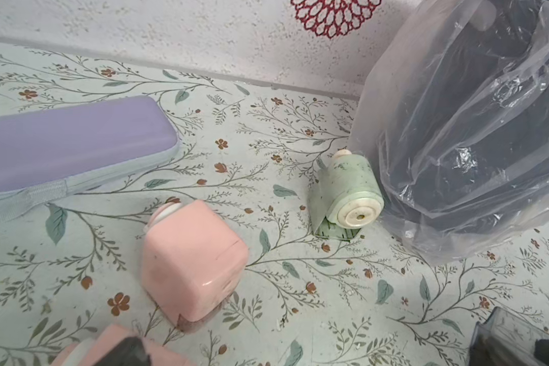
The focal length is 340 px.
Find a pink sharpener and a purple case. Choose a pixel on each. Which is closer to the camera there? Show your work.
Pink sharpener: pixel (193, 252), depth: about 24.1 cm
Purple case: pixel (41, 155), depth: about 28.2 cm
Depths: 24.1 < 28.2
Closer to the camera: pink sharpener
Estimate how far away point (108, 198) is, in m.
0.33
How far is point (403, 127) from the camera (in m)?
0.39
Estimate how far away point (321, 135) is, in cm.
52.2
